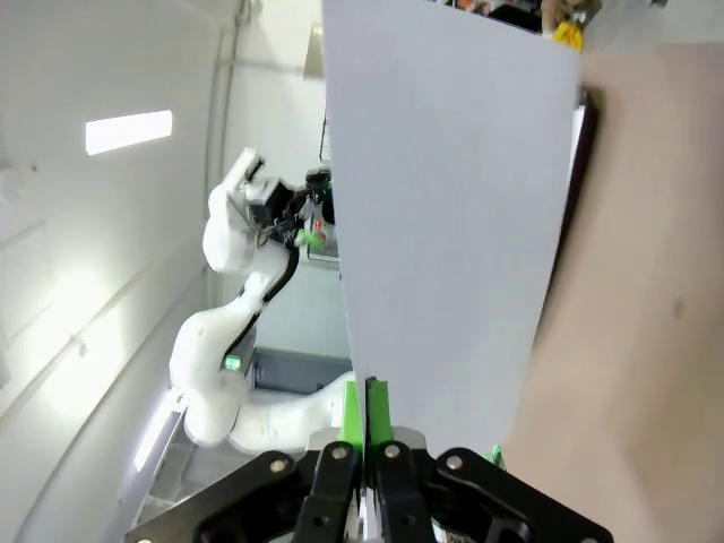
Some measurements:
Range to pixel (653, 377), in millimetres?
291

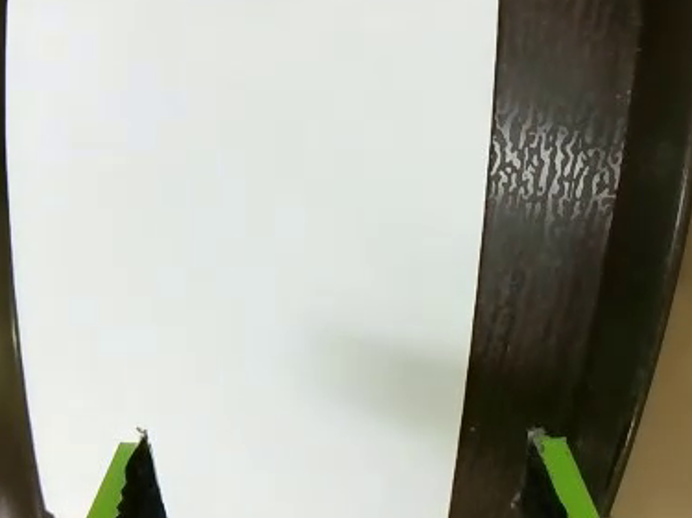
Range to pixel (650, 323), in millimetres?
135

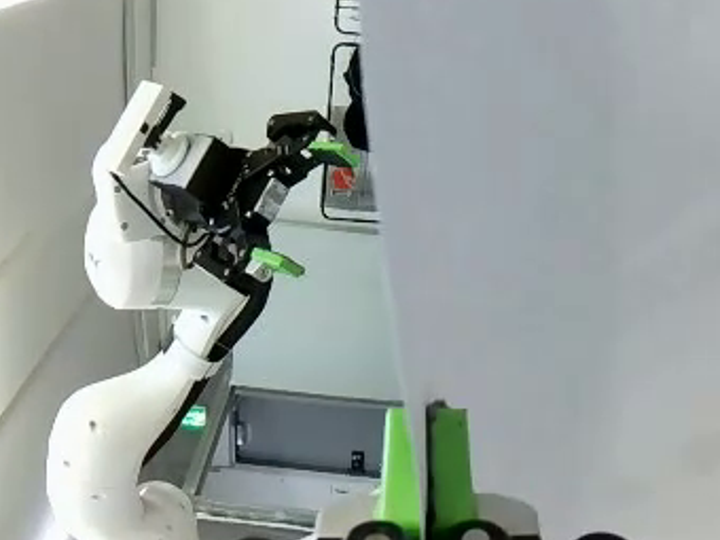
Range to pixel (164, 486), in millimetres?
954

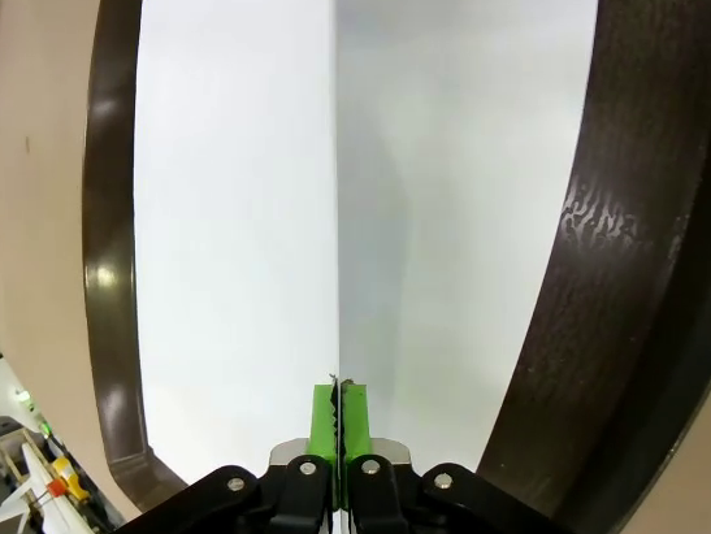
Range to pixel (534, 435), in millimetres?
141

